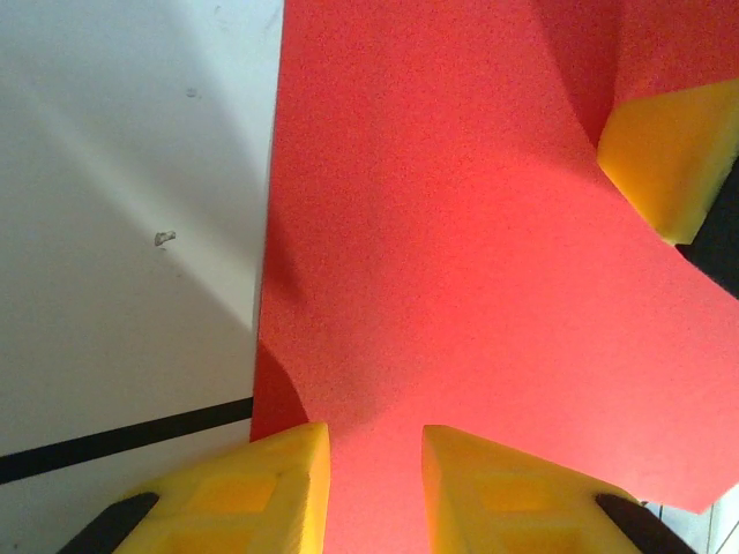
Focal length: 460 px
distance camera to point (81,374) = 2.6 inches
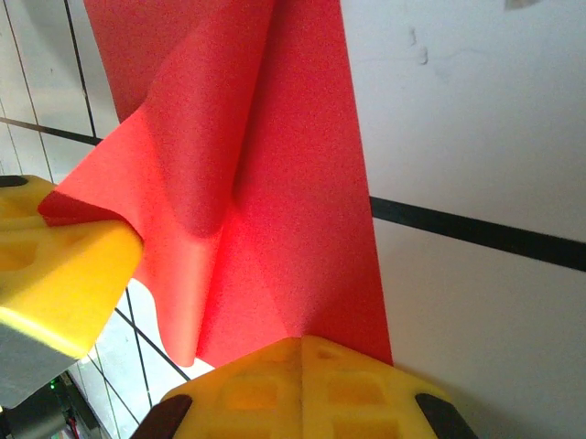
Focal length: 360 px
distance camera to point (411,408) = 2.3 inches
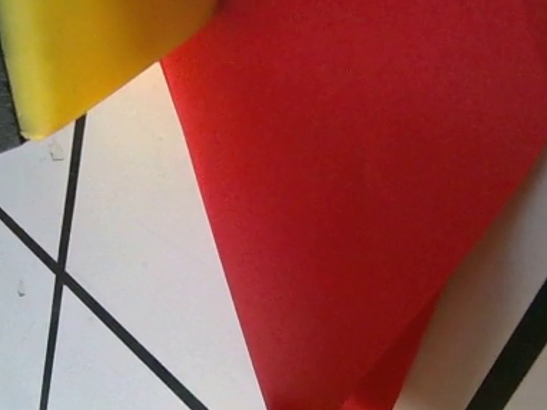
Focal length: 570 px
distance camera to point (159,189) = 4.5 inches
